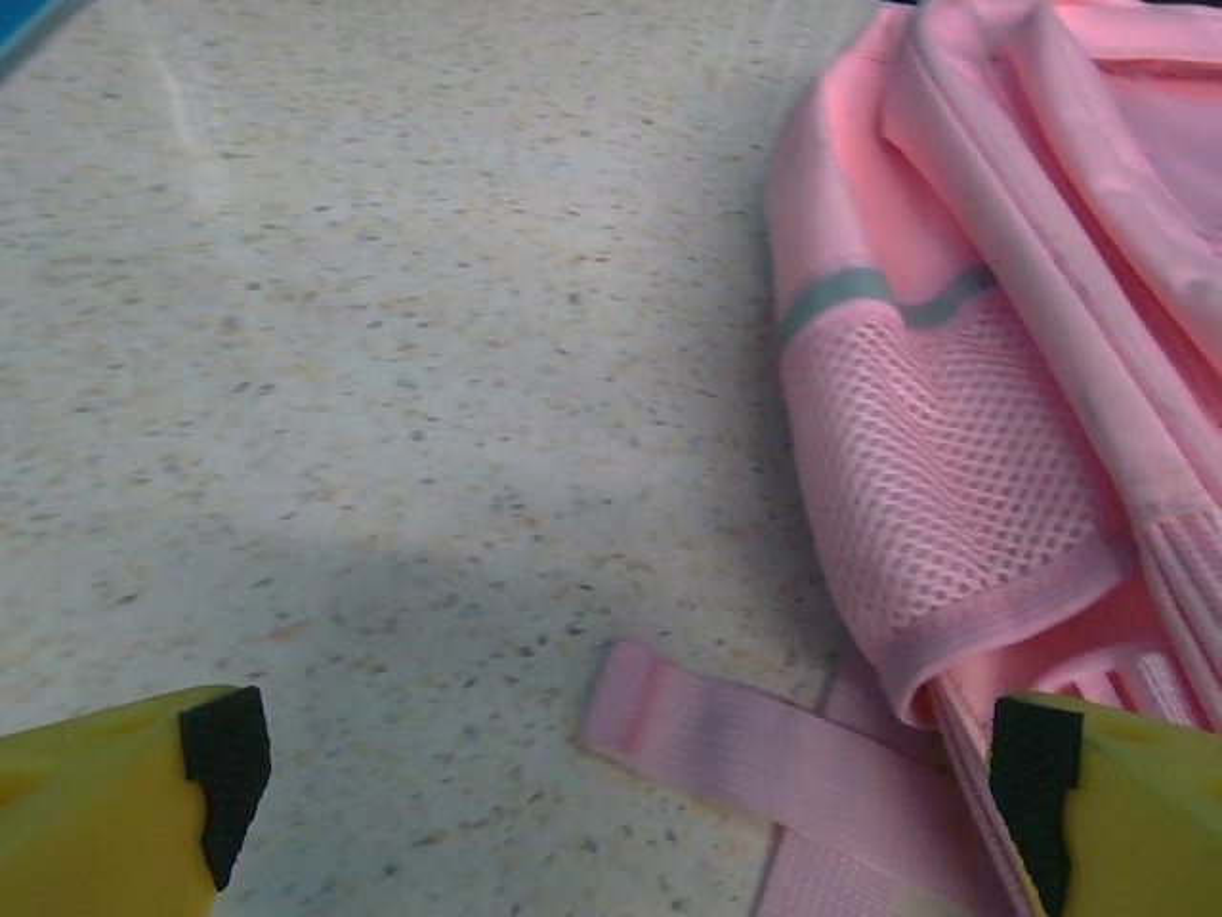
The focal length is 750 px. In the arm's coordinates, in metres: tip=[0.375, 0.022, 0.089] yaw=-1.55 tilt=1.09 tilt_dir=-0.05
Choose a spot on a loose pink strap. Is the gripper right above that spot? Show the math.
Loose pink strap: at (764, 736)
Going straight down, the gripper lands at: (576, 830)
Offset right in the image ≈ 0.042 m
Offset up in the image ≈ 0.020 m
Image right, in the arm's axes = (cos(yaw), sin(yaw)) = (cos(-1.55), sin(-1.55)) = (0.021, -1.000)
Image up, in the arm's axes = (-sin(yaw), cos(yaw)) = (1.000, 0.021)
Move = offset right × image right + offset up × image up = 0.042 × (0.021, -1.000) + 0.020 × (1.000, 0.021) = (0.021, -0.042) m
Target = tip + move = (0.375, 0.022) + (0.021, -0.042) = (0.396, -0.020) m
Distance to move = √(0.021² + (-0.042)²) = 0.047 m
Lined up (within 0.02 m)? 0.047 ≥ 0.02, so no
